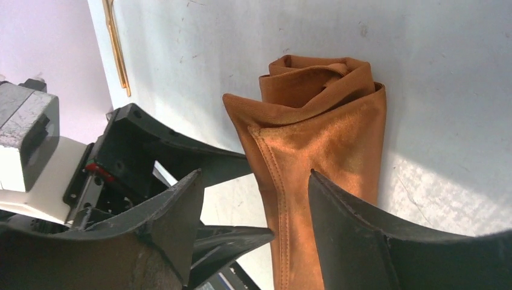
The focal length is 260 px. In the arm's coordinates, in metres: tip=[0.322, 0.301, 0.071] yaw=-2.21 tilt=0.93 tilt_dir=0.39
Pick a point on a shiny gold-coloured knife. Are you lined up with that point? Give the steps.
Shiny gold-coloured knife: at (123, 74)
Where the gripper would land, going straight down: (281, 161)
Error right in the image ~ -0.410 m
Error up in the image ~ -0.011 m (measured in the arm's xy plane; from this camera angle, the point appears above the landing spot)
Image right, in the arm's axes = (cos(yaw), sin(yaw)) = (cos(-2.21), sin(-2.21)) = (-0.597, -0.803)
Image up, in the arm's axes = (-sin(yaw), cos(yaw)) = (0.803, -0.597)
Move = error right * image right + error up * image up = -0.410 * (-0.597, -0.803) + (-0.011) * (0.803, -0.597) = (0.236, 0.336) m
New position = tip + move = (0.322, 0.301) + (0.236, 0.336) = (0.558, 0.637) m
Length of the move = sqrt(0.236**2 + 0.336**2) = 0.411 m
Lined up (within 0.02 m)? 0.411 >= 0.02, so no
